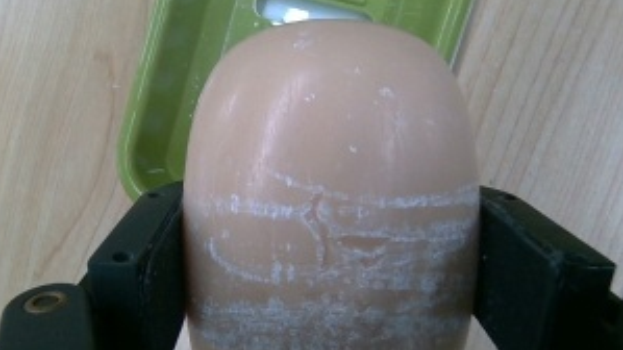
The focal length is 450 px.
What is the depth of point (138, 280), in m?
0.061
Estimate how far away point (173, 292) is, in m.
0.073
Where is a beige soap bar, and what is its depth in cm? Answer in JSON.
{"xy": [332, 182], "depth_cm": 6.4}
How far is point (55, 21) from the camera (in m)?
0.180
